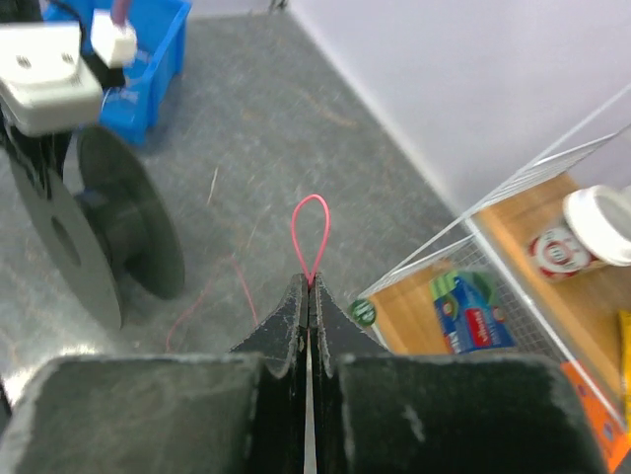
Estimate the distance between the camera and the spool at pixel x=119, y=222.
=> The spool at pixel x=119, y=222 sits 0.374 m from the camera.
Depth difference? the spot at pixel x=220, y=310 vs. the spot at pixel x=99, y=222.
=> Depth-wise, the spot at pixel x=220, y=310 exceeds the spot at pixel x=99, y=222 by 0.134 m.
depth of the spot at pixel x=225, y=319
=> Measured from the camera, the spot at pixel x=225, y=319 is 0.494 m away.
